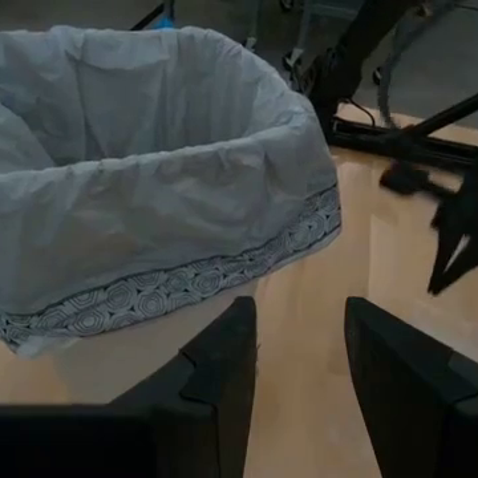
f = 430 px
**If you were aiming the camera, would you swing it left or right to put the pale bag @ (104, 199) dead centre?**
left

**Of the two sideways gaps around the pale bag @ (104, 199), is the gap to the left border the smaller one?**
yes

